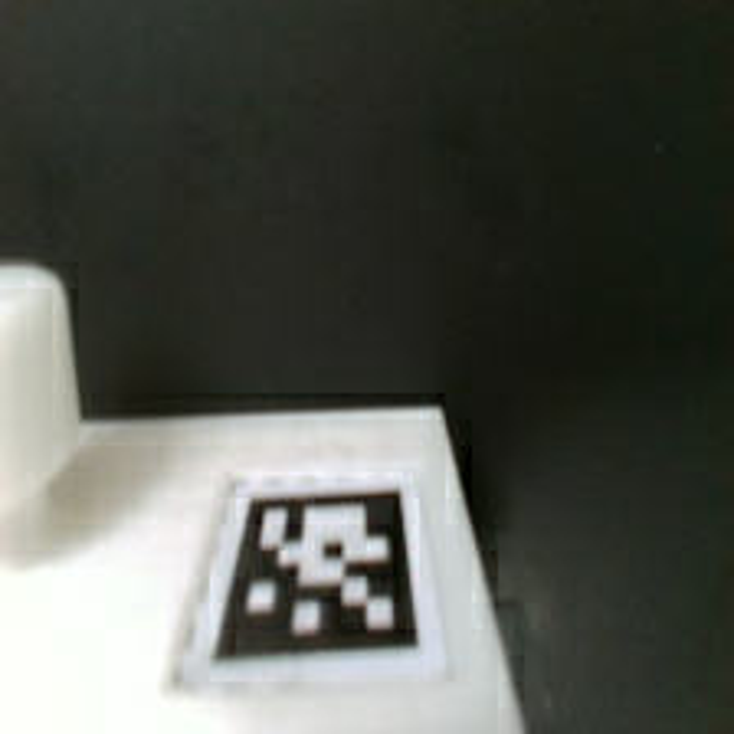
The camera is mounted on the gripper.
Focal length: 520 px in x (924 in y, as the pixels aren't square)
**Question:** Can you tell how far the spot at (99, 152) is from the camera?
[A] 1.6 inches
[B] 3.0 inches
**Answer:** [B] 3.0 inches

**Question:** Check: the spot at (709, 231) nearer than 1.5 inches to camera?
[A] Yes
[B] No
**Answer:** [B] No

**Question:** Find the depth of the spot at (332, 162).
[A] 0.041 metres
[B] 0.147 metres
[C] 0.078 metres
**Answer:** [C] 0.078 metres

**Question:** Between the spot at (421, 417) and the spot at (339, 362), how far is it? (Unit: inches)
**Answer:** 0.6 inches

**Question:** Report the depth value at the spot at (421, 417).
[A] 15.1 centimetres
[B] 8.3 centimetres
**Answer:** [B] 8.3 centimetres

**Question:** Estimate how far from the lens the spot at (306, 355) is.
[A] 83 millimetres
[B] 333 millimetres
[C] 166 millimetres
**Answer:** [A] 83 millimetres

